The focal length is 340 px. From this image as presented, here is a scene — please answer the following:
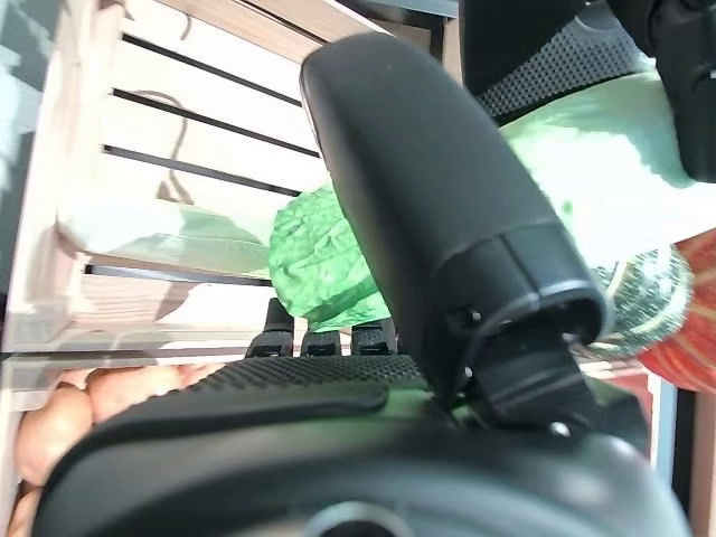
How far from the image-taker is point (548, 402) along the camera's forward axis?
5.4 centimetres

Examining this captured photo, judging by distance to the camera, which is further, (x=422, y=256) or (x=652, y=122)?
(x=652, y=122)

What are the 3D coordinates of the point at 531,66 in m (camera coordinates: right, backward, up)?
(0.095, -0.184, 0.104)

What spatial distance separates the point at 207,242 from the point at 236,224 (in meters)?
0.044

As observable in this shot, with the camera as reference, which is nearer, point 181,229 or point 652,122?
point 652,122

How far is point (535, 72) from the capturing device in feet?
0.606

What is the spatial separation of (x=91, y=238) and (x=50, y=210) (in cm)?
4.2

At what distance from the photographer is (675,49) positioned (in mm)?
115

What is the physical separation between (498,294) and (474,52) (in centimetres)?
18.5

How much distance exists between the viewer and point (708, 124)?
0.366 feet

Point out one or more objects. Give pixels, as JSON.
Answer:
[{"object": "leaf", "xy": [318, 262]}]

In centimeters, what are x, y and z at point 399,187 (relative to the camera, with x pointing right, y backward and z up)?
(0.8, -6.3, 1.4)

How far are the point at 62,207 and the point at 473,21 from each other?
0.404 metres

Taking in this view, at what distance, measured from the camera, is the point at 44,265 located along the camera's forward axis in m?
0.322

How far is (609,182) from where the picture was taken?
0.120 meters

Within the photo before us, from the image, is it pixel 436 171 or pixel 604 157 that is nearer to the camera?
pixel 436 171

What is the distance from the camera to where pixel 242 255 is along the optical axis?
43.1 cm

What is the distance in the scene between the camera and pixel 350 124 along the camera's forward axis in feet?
0.239
